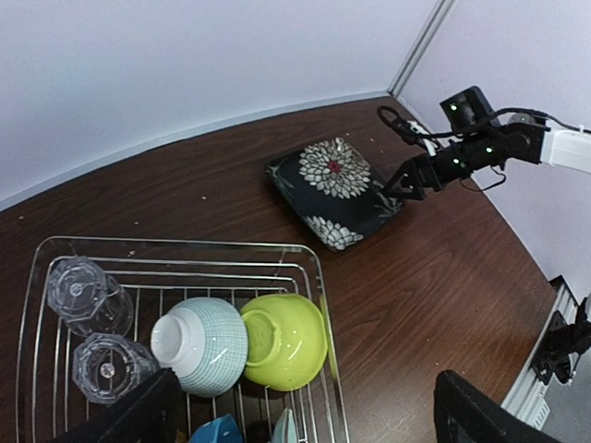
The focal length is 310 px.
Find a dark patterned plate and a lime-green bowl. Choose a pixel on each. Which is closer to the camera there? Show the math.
Dark patterned plate: at (325, 179), depth ≈ 53.4 cm
Lime-green bowl: at (288, 346), depth ≈ 28.2 cm
Compare the depths: 28.2 < 53.4
Closer: lime-green bowl
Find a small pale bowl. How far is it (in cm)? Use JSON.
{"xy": [199, 341], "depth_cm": 26.4}
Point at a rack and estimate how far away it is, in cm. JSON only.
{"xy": [162, 272], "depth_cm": 38.1}
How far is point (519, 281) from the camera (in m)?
0.57
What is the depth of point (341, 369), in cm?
38.2
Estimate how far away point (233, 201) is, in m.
0.47
